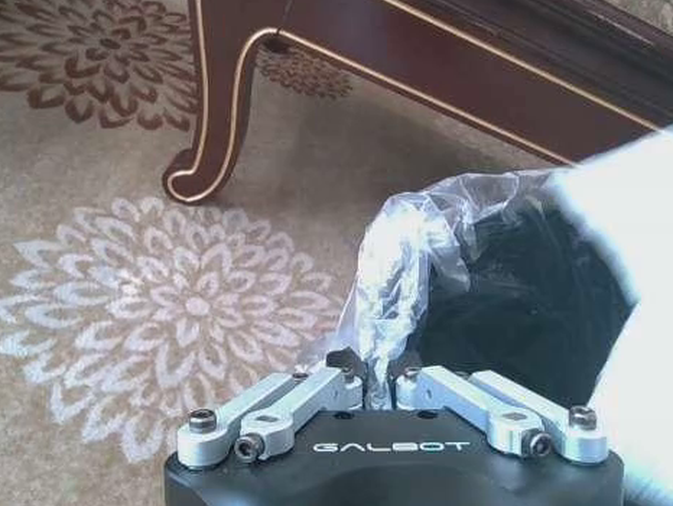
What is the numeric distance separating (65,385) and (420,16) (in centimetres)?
55.8

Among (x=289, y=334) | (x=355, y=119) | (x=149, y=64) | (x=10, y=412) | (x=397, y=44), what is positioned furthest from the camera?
(x=355, y=119)

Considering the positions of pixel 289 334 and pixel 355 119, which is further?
pixel 355 119

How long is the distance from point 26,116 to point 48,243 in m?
0.263

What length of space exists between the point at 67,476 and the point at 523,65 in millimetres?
651

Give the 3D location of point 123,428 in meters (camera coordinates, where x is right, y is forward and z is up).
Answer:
(-0.217, 0.586, -0.178)

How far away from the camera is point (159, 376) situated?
2.107 ft

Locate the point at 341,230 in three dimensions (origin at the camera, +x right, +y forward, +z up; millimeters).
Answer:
(8, 967, 38)

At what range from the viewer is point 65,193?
776 mm

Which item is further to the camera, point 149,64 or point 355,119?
point 355,119

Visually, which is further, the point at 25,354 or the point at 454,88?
the point at 454,88

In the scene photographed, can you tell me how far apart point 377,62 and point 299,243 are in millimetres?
324

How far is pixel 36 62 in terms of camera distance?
95.0cm

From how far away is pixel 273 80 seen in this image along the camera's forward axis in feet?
4.120

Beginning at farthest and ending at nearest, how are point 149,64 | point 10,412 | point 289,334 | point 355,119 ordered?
point 355,119, point 149,64, point 289,334, point 10,412

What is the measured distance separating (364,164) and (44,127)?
58.3 centimetres

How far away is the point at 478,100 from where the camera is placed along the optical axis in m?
0.699

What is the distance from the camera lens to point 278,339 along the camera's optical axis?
0.748 m

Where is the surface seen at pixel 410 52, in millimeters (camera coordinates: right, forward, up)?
(89, 671, 240)

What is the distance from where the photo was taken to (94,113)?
3.011 feet

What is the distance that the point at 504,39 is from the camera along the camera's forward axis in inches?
25.53

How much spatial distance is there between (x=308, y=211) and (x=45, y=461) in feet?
1.815

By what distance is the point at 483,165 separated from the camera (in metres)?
1.350
